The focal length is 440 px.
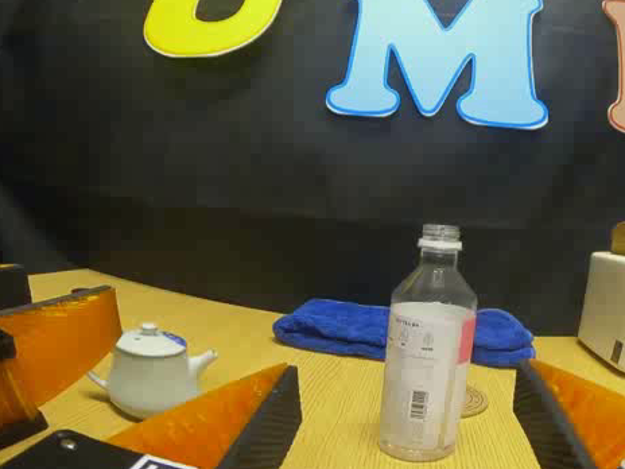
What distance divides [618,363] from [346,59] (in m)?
0.616

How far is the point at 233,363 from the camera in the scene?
0.436 m

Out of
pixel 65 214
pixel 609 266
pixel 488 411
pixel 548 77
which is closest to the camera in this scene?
pixel 488 411

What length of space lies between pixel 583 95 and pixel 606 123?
2.60 inches

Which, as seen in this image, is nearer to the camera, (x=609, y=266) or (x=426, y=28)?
(x=609, y=266)

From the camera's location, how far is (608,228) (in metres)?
0.547

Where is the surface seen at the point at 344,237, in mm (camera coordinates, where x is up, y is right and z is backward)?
(-6, 46, -627)

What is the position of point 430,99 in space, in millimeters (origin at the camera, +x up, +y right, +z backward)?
(229, 172, -586)

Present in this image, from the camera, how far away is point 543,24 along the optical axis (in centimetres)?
55.6

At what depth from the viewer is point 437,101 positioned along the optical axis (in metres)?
0.584

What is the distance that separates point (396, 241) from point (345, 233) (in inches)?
3.00

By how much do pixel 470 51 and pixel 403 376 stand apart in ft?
1.862

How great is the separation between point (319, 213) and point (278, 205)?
0.217 ft

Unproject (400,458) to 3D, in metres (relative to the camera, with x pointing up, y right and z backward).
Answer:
(-0.181, 0.051, -0.257)

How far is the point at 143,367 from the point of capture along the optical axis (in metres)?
0.269

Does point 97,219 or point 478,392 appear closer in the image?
point 478,392

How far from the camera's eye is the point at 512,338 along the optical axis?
45.8cm

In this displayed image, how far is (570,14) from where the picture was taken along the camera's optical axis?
1.783 feet

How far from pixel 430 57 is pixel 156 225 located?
548 mm

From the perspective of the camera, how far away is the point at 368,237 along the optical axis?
61.9 centimetres

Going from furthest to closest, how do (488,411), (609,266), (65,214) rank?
(65,214)
(609,266)
(488,411)

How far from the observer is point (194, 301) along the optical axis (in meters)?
0.674

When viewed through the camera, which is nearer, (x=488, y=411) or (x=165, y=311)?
(x=488, y=411)
